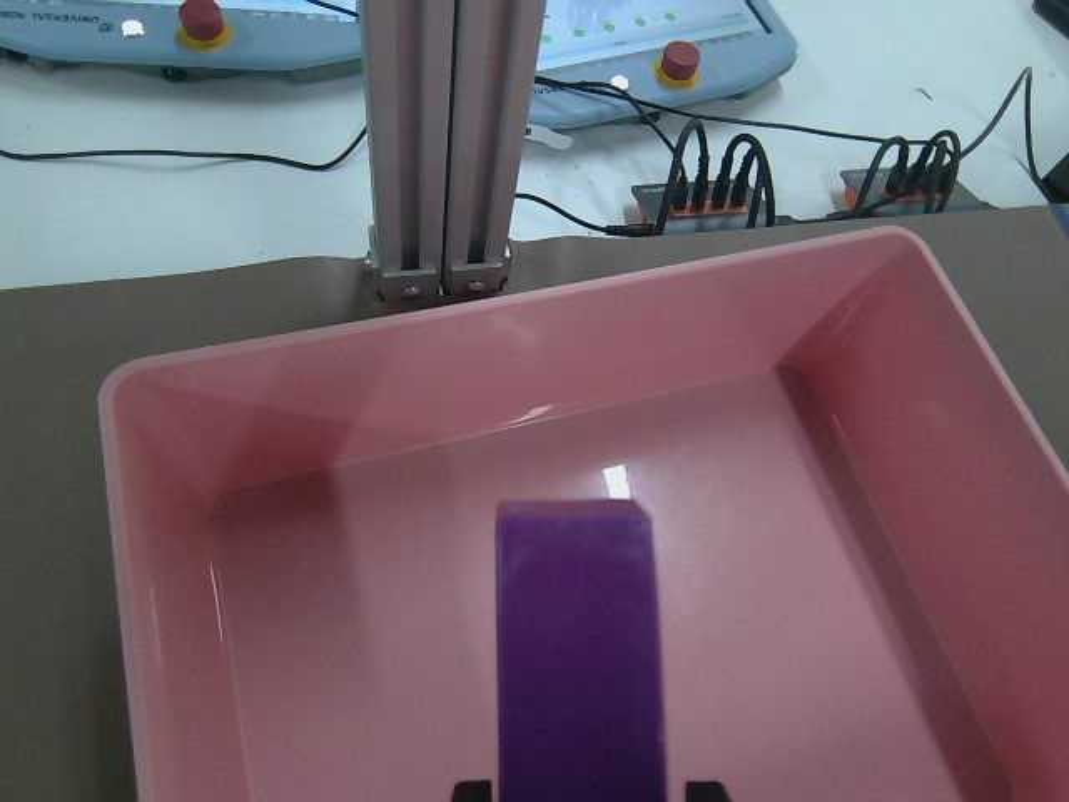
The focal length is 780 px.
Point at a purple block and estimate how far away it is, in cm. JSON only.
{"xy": [580, 714], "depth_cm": 14.0}
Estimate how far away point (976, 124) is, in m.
0.695
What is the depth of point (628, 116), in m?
0.601
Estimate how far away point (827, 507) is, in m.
0.380
